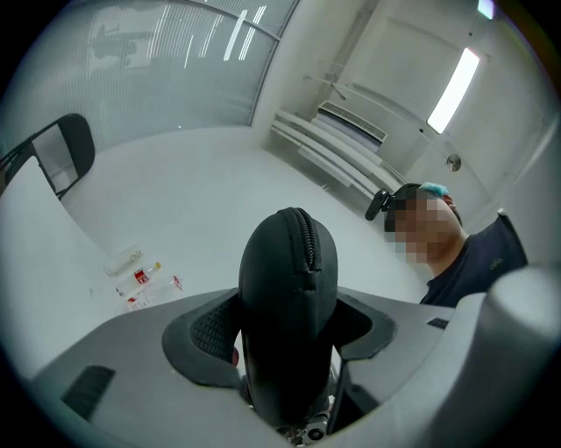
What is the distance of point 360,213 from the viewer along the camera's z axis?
5.275 feet

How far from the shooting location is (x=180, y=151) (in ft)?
3.324

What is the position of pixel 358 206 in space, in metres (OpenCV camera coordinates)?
(1.072, -0.230, 1.693)

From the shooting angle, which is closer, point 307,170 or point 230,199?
point 230,199

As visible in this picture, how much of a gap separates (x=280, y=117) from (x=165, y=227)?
192.3 cm

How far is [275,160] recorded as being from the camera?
1703mm

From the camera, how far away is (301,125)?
1451mm

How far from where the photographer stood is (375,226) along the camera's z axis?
1.540 metres

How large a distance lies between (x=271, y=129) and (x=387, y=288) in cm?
238.1

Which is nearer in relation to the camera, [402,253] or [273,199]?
[273,199]

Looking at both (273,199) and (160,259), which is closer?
(160,259)

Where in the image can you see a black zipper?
(309, 241)

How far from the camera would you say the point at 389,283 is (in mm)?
948

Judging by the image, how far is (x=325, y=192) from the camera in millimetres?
1599

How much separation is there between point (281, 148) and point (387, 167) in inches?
68.08

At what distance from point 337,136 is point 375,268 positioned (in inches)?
58.73

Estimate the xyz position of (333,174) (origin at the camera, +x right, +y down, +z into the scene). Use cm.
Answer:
(67.2, -63.0, 158.4)

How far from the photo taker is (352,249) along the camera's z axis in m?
1.056
